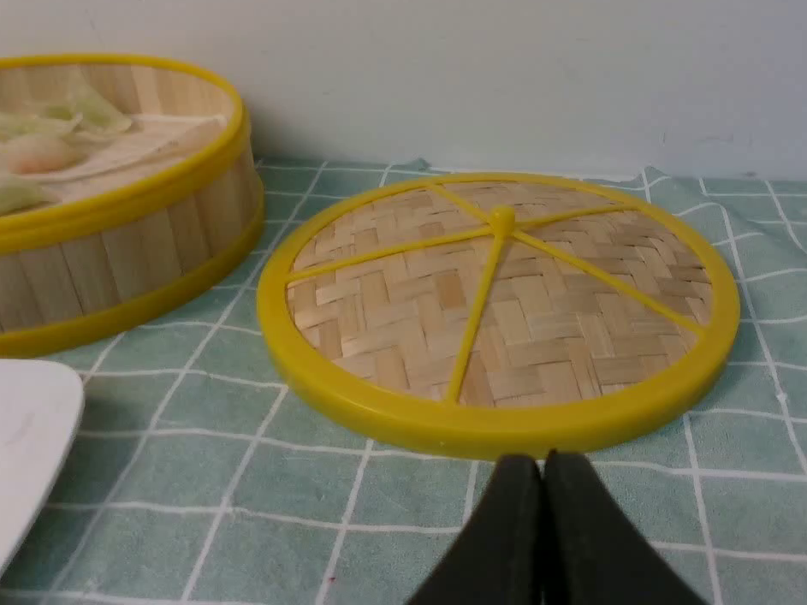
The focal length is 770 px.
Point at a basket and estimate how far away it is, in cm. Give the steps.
Pixel: (498, 308)
Edge pixels: (258, 316), (738, 316)
Size in pixels = 738 - 258 = 480 px
Physical size ≈ 22.2 cm
Distance = focal length · physical size / size in pixels = 770 · 22.2 / 480 = 35.6 cm
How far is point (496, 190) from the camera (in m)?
0.455
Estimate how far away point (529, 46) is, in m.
0.501
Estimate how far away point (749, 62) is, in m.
0.487
